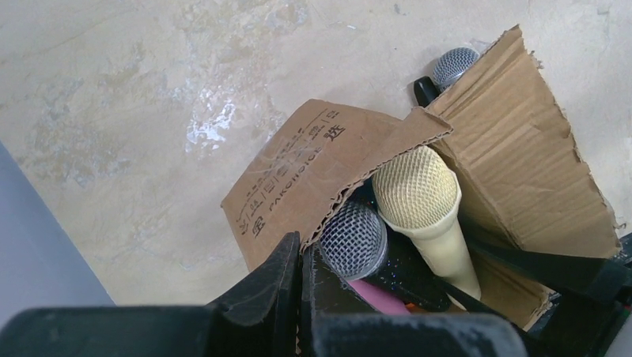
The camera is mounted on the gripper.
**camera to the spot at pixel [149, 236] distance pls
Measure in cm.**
42.0 cm

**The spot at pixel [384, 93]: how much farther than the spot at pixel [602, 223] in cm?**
15.5 cm

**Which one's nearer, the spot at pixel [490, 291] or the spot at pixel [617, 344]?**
the spot at pixel [617, 344]

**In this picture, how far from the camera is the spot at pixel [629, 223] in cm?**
40.8 cm

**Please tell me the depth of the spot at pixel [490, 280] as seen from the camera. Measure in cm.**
27.5 cm

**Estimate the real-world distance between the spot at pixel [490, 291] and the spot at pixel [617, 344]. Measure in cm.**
12.6 cm

